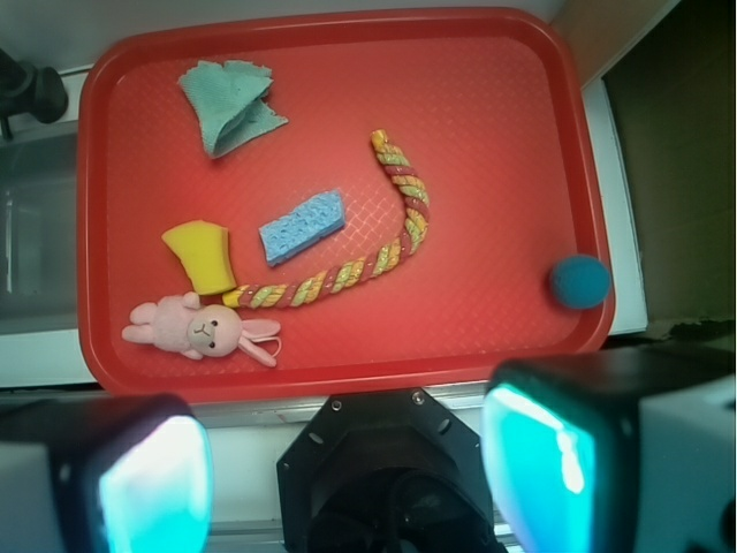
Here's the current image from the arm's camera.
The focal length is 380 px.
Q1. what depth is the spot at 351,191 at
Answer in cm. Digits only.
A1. 28.9

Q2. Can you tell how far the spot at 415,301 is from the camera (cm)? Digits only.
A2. 28.2

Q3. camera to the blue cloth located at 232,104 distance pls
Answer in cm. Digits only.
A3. 28.0

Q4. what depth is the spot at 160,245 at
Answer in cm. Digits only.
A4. 28.5

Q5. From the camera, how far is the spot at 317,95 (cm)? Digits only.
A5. 29.5

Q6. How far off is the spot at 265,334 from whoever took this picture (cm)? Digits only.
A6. 27.2

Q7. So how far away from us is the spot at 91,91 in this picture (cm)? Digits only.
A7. 28.6

